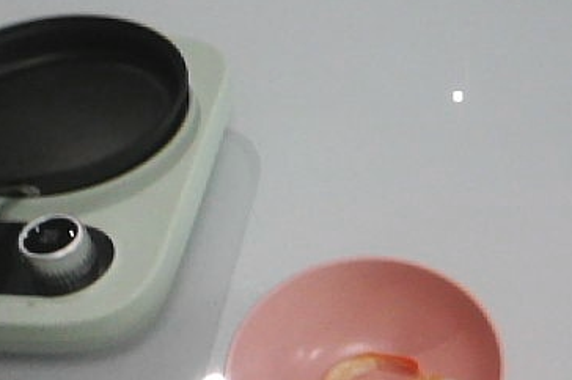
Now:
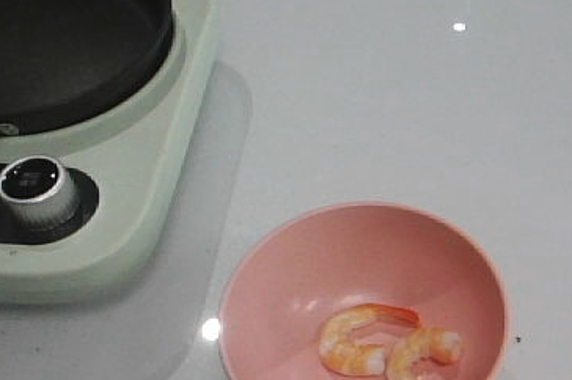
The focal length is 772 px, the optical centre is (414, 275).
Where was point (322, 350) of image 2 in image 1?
out of view
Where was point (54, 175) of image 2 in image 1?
[73, 232]
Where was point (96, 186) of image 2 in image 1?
[112, 242]
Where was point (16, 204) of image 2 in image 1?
[36, 259]
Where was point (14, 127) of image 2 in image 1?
[36, 189]
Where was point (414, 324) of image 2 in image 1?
[413, 372]
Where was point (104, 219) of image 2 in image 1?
[118, 273]
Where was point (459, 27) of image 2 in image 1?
[458, 96]
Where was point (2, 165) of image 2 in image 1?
[24, 223]
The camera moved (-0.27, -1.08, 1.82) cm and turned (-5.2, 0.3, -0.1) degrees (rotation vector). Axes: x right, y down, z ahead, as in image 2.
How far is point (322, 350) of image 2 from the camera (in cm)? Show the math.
In image 1: out of view, so can't triangulate
Depth by eye ≈ 39.9 cm
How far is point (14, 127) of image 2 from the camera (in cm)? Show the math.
In image 1: (36, 189)
Lens distortion: small
Corrected for the turn = (36, 189) rotated by (5.2, -0.3, 0.1) degrees = (26, 116)
Parallax in x = 26 − 14 = 12 px
Pixels from centre = 26 − 414 = -388 px
Depth = (focal length × move right − pixels from centre × move ahead) ÷ parallax = (772 × (-0.27) − (-388) × 1.82) ÷ 12 = (-208.44 − (-706.16)) ÷ 12 = 497.72 ÷ 12 = 41.5 cm
